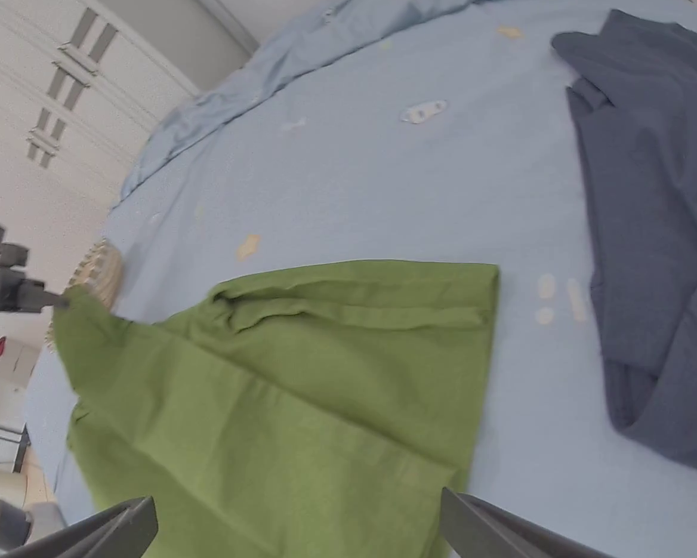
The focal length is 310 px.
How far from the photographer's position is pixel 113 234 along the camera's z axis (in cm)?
85.4

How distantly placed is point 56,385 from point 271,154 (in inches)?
28.68

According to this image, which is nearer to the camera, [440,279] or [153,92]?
[440,279]

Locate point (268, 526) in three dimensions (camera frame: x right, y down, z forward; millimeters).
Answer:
(-43, 145, 141)

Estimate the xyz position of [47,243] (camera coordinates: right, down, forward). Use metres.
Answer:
(-2.395, -0.436, 1.825)

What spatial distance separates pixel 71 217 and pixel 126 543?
287.1 centimetres

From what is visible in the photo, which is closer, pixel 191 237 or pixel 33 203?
pixel 191 237

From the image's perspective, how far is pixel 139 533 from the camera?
2.08 inches

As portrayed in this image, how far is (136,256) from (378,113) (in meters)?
0.525

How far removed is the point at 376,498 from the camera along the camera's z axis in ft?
0.403

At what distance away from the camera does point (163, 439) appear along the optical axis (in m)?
0.192

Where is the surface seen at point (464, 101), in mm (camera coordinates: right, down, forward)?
(120, -181, 299)

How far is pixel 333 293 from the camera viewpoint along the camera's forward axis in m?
0.217

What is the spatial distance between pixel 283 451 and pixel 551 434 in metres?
0.148

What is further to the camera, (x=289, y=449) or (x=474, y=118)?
(x=474, y=118)

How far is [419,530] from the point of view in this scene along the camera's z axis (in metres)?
0.107

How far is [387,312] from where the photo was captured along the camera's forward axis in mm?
194

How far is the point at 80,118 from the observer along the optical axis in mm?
1276

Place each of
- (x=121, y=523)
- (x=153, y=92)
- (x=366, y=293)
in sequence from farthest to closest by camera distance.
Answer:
1. (x=153, y=92)
2. (x=366, y=293)
3. (x=121, y=523)

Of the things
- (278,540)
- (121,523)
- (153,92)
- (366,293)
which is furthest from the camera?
(153,92)

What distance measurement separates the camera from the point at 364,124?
362mm

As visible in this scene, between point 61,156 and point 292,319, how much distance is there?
95.20 inches

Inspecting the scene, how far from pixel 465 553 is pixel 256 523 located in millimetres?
139
